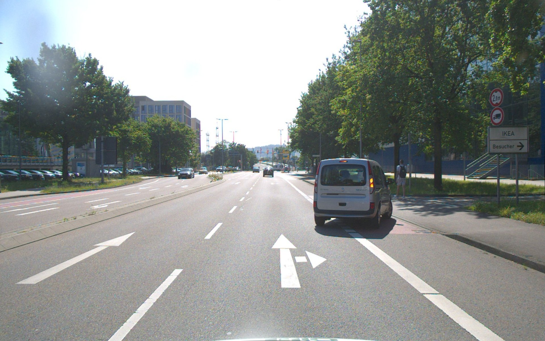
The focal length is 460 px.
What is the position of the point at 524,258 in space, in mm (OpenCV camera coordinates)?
(4176, 1450, 7722)

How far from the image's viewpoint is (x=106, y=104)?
47539 mm

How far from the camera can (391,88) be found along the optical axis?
32.2 m

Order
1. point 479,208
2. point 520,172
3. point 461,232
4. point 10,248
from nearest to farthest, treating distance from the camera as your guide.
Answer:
point 10,248, point 461,232, point 479,208, point 520,172

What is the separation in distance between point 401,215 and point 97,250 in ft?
33.2

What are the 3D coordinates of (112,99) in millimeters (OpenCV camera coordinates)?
(-17435, -6881, 48585)

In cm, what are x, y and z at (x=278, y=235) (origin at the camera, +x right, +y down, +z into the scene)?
(2, 148, 1054)

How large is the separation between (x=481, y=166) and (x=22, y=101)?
47.3 m

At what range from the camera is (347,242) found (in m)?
9.55

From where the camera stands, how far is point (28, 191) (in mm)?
35132

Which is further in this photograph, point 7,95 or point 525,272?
point 7,95

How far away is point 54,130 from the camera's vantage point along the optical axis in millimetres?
48528

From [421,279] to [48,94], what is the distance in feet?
145

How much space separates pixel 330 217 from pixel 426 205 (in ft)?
23.0

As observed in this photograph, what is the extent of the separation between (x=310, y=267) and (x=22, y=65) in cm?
5012

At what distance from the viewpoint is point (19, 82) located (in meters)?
48.3

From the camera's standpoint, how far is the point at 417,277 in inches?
258

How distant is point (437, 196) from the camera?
2257 cm

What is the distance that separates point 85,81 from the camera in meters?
47.1

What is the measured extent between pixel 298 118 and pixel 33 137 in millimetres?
41623

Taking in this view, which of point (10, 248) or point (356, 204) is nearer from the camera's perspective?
point (10, 248)

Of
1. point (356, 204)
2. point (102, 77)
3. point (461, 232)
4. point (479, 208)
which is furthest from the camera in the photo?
point (102, 77)

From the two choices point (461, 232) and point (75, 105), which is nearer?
point (461, 232)
